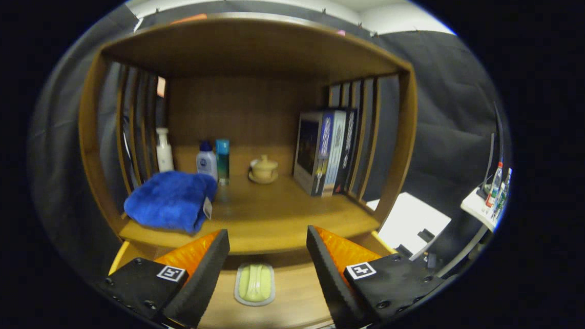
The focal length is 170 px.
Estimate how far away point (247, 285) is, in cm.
23.0
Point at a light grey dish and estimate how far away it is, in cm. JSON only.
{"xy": [255, 283], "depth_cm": 23.1}
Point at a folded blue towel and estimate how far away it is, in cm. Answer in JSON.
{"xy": [170, 200], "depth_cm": 26.5}
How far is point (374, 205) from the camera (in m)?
0.623
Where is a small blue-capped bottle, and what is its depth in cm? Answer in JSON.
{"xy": [206, 160], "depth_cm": 44.7}
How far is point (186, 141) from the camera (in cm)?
49.7
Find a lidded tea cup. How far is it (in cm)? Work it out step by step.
Position in the image: (264, 169)
Edges: (249, 170), (277, 170)
Apparent size = 277 - 249 = 28 px
Real size ≈ 8.4 cm
Distance from the camera = focal length × real size / apparent size = 170 × 8.4 / 28 = 51.0 cm
